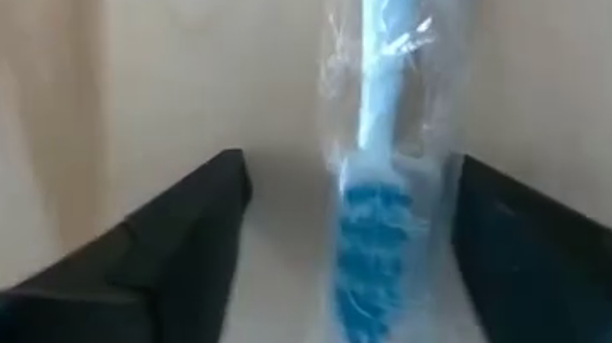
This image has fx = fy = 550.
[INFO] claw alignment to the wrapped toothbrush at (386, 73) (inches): right: 0; up: 1
